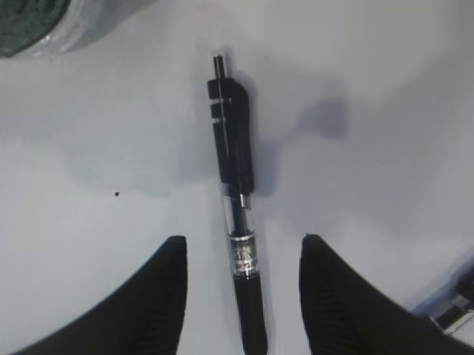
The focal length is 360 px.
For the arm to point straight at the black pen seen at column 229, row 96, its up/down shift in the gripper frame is 1.8 in up.
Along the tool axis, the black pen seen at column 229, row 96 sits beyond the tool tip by 1.8 in.
